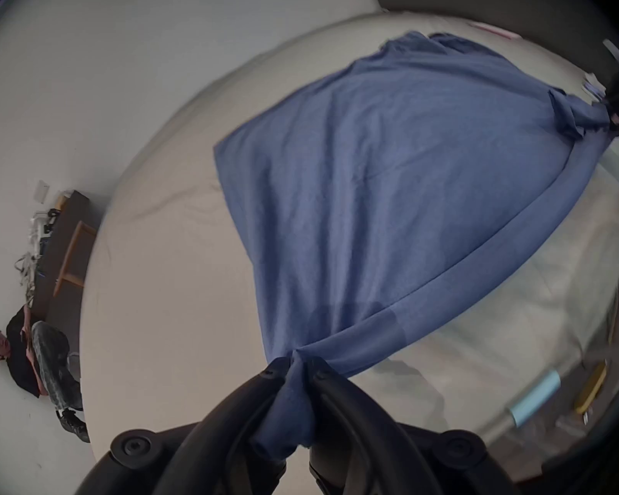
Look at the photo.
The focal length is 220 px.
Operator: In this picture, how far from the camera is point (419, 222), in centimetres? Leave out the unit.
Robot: 16.5
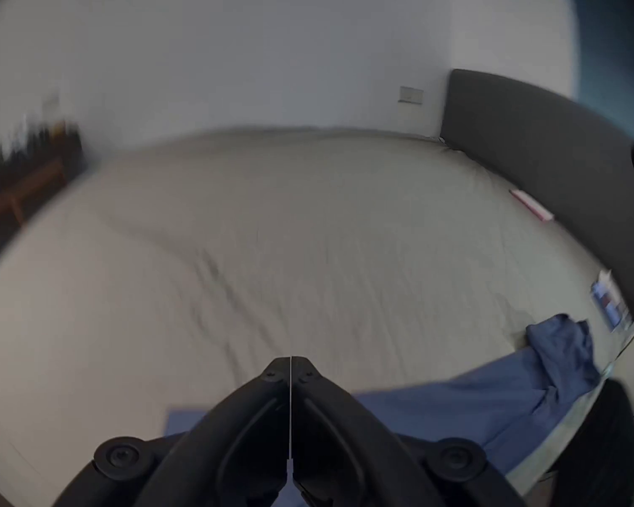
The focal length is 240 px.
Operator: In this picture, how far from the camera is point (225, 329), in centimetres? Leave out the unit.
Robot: 25.5
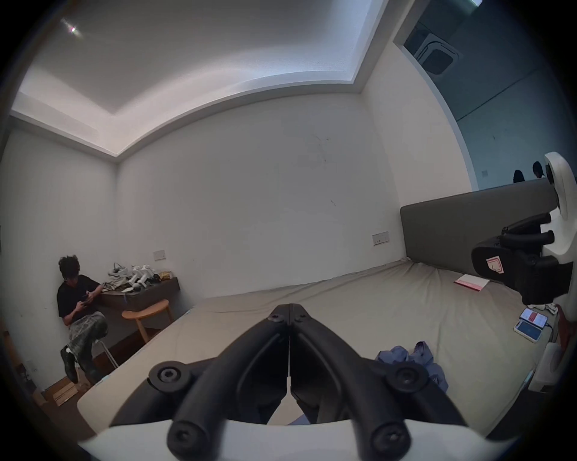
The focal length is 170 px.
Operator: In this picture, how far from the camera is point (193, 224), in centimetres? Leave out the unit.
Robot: 145.1
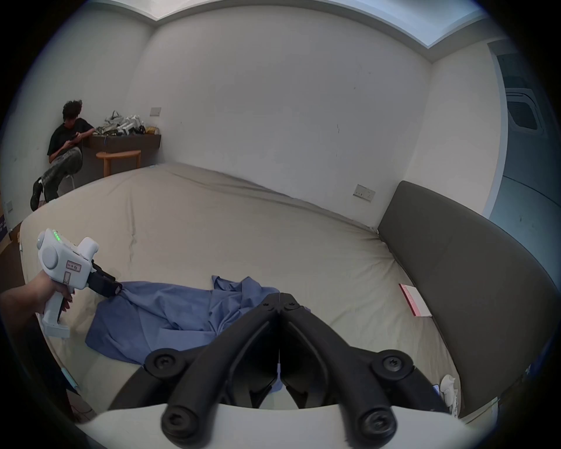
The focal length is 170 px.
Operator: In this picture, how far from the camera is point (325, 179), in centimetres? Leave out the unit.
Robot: 125.4
